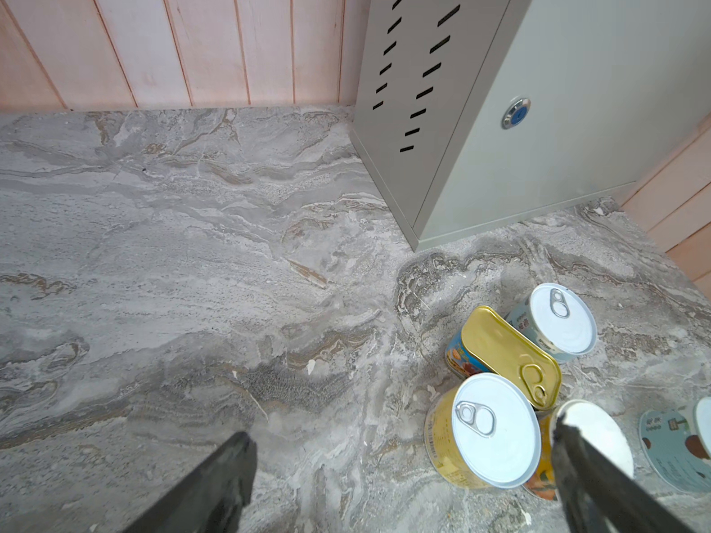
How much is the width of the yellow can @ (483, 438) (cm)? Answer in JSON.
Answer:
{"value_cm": 9.2}
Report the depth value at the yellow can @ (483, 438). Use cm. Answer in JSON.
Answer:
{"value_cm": 22.7}
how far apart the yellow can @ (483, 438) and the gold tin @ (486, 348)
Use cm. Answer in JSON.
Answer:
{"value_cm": 7.6}
